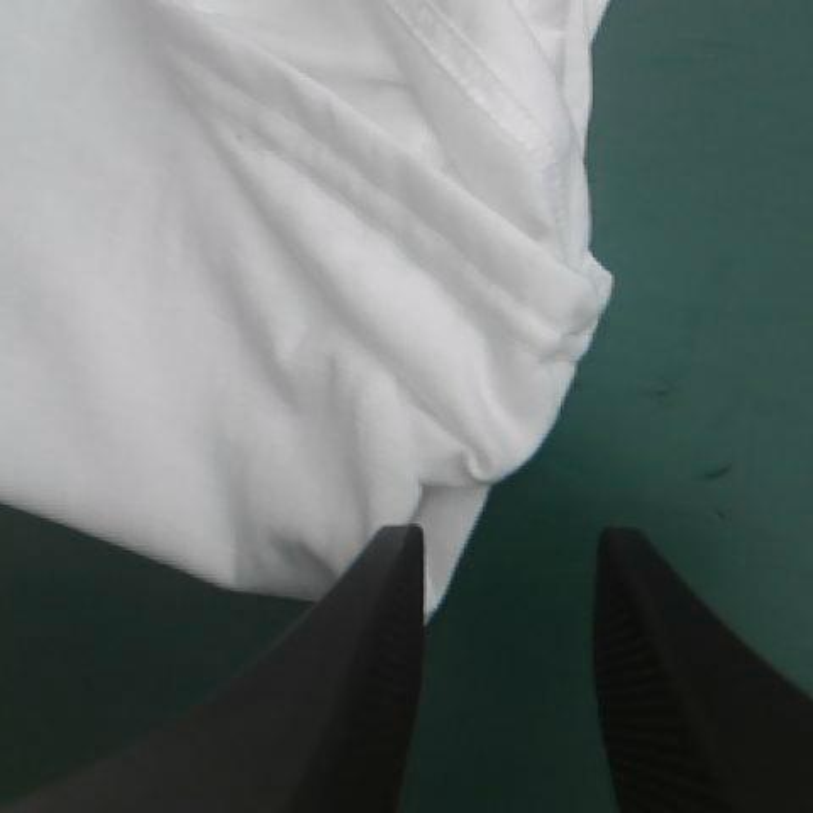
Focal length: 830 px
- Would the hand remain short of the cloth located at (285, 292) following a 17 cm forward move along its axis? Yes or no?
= no
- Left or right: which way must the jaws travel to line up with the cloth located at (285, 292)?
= left
